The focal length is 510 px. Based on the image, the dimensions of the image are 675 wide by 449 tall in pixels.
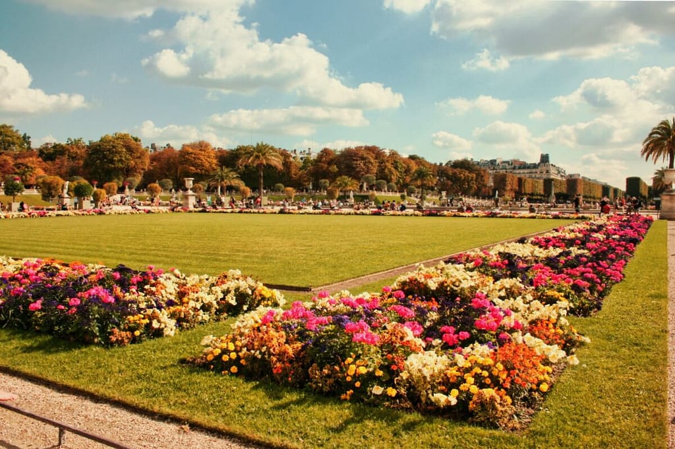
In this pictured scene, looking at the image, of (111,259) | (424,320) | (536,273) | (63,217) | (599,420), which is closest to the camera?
(599,420)

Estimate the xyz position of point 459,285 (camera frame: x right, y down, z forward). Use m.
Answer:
(1.92, 0.97, 8.02)

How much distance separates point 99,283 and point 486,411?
6.19 metres

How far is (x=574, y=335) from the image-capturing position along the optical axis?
626 centimetres

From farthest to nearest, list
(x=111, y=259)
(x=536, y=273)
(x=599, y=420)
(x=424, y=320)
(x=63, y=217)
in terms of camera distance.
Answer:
(x=63, y=217), (x=111, y=259), (x=536, y=273), (x=424, y=320), (x=599, y=420)

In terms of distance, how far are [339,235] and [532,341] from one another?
15793 millimetres

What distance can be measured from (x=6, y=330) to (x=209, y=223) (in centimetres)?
2171

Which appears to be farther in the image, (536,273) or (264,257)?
(264,257)

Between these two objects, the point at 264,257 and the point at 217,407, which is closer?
the point at 217,407

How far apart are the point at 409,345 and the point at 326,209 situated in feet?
142

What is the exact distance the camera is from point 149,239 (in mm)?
19391

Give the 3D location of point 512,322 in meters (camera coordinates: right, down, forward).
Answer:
(2.05, 1.14, 5.94)

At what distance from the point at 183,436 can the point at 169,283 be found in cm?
410

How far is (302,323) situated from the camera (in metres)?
6.14

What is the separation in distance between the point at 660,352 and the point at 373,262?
7.65m

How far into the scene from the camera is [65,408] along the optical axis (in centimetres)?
489

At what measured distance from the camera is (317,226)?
27.2 metres

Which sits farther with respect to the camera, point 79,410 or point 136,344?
point 136,344

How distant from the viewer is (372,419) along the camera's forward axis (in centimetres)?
451

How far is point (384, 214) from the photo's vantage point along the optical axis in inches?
1722

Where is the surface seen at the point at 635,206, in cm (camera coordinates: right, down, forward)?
(2407, -144, 4097)

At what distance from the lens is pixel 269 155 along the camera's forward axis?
66.5 metres

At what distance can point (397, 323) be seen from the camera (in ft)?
19.9
